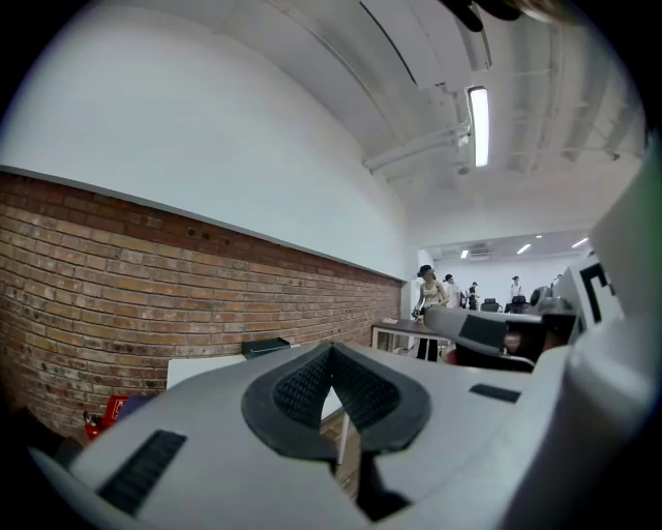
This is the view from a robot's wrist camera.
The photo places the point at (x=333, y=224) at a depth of 127 cm.
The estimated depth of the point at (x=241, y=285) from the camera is 81 cm.
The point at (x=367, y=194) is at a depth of 188 cm.
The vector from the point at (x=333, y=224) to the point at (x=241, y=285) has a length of 84 cm.
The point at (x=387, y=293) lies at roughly 242 cm from the camera.
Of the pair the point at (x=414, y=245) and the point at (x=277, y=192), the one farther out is the point at (x=414, y=245).
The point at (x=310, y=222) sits 108 cm from the camera.
